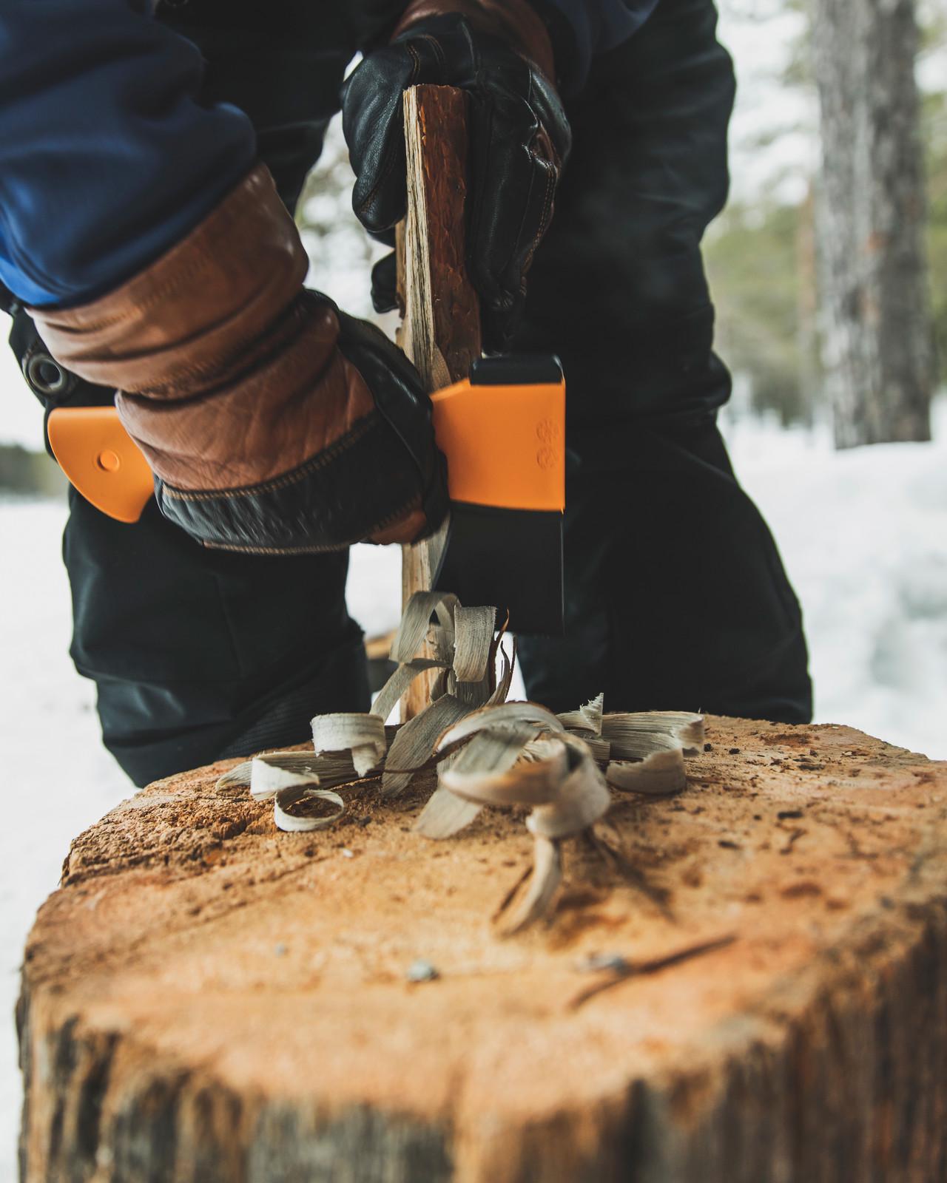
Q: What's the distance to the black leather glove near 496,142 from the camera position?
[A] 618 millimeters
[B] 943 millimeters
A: A
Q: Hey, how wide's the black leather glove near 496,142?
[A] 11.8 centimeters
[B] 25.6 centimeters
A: A
